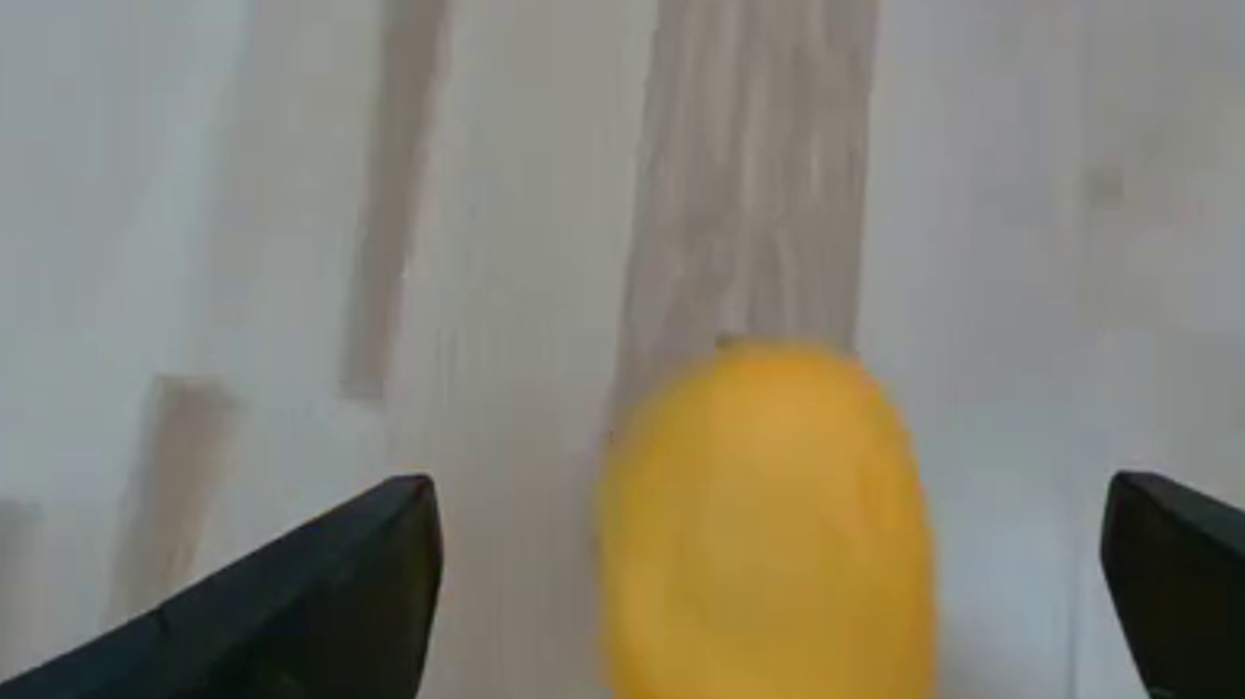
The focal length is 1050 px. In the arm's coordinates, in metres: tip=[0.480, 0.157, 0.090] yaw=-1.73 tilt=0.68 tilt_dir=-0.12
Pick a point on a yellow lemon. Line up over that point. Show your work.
Yellow lemon: at (770, 592)
Where the gripper would land: (761, 564)
Gap right in the picture: about 0.001 m
Gap up in the picture: about -0.003 m
Picture right, in the arm's axes = (cos(yaw), sin(yaw)) = (cos(-1.73), sin(-1.73)) = (-0.159, -0.987)
Picture up, in the arm's axes = (-sin(yaw), cos(yaw)) = (0.987, -0.159)
Move = gap right * picture right + gap up * picture up = 0.001 * (-0.159, -0.987) + (-0.003) * (0.987, -0.159) = (-0.003, -0.001) m
Target = tip + move = (0.480, 0.157) + (-0.003, -0.001) = (0.477, 0.156) m
Length of the move = sqrt((-0.003)^2 + (-0.001)^2) = 0.003 m
Lined up before the move (within 0.02 m)? 0.003 < 0.02, so yes
